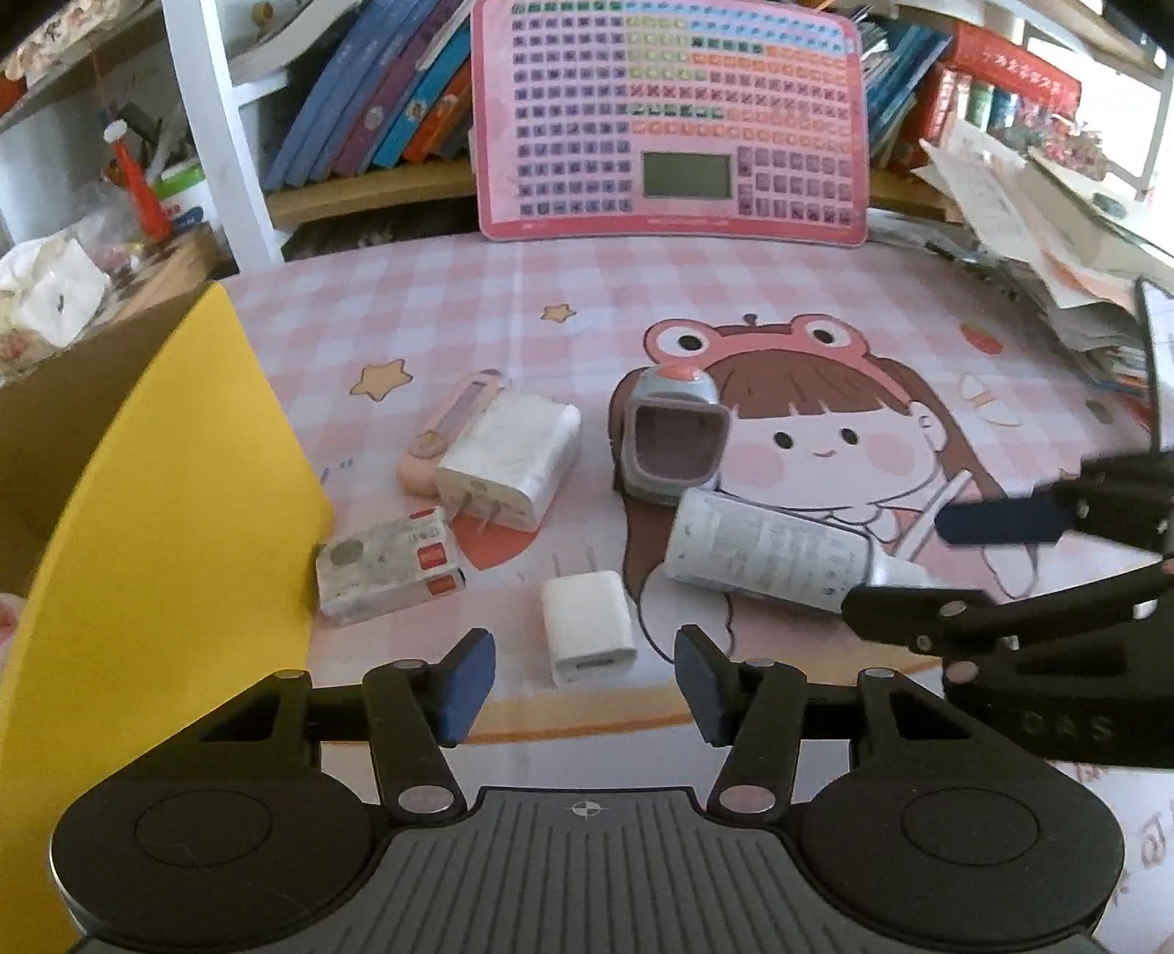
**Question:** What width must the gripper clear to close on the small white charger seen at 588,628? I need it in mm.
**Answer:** Maybe 28 mm.

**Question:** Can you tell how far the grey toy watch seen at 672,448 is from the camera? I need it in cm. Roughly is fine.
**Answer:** The grey toy watch seen at 672,448 sits about 21 cm away.

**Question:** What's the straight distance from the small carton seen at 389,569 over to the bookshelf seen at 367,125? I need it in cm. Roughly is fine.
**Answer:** My estimate is 43 cm.

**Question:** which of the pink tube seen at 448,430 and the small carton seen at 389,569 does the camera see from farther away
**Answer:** I'd go with the pink tube.

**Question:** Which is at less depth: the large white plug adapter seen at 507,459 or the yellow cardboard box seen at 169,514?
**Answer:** The nearer one is the yellow cardboard box.

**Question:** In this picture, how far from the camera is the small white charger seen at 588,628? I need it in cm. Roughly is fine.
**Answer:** Its depth is about 17 cm.

